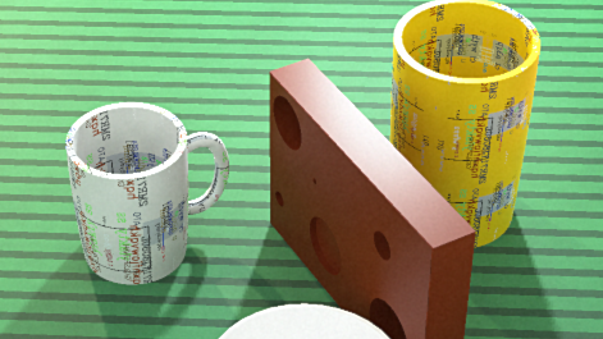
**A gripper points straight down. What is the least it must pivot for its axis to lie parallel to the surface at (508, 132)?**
1 deg

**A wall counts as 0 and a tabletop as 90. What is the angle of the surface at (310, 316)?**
28 deg

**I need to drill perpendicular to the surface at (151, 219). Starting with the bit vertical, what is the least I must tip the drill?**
89 deg

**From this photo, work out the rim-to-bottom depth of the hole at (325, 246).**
0.5 cm

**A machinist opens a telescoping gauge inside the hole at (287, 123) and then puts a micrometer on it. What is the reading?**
3.8 cm

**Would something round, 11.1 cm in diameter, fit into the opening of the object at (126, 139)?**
no

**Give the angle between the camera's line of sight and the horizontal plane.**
40 deg

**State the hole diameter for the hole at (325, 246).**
4.1 cm

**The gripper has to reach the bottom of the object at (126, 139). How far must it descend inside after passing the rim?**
9.2 cm

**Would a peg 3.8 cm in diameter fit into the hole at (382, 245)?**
no

